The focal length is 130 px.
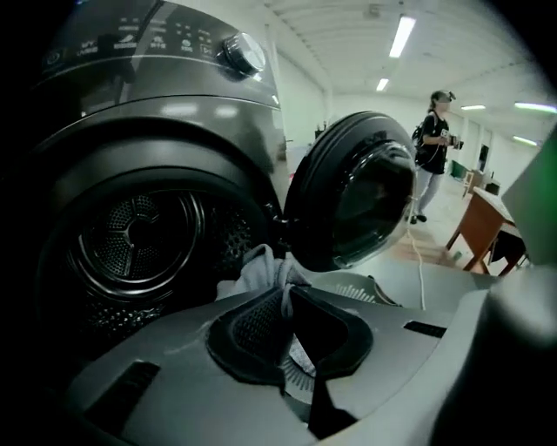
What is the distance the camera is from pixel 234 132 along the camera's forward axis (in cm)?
12.8

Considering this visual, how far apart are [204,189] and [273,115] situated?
0.550ft

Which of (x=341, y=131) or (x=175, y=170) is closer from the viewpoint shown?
(x=175, y=170)

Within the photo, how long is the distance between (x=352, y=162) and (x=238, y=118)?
7.36 inches

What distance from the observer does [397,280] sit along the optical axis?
545 mm

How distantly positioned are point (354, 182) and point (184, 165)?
0.246 metres

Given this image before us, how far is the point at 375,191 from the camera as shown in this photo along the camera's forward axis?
0.842 ft

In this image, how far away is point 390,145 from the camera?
19.5 cm

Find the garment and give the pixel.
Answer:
(261,266)

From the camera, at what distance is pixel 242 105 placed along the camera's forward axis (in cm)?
12.3

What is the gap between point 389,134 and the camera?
192 mm

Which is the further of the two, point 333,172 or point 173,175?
point 333,172

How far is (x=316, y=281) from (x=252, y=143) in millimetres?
388

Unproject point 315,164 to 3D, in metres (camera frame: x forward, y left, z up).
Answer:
(0.201, -0.055, 0.096)

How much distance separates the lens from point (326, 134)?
19.2 cm

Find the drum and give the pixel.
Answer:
(130, 235)

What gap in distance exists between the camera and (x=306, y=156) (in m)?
0.211

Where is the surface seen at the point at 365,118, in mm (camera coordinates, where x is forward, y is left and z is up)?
(175, -151, 187)

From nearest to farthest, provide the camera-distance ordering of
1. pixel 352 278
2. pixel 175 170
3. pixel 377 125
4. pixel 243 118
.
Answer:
pixel 175 170, pixel 243 118, pixel 377 125, pixel 352 278
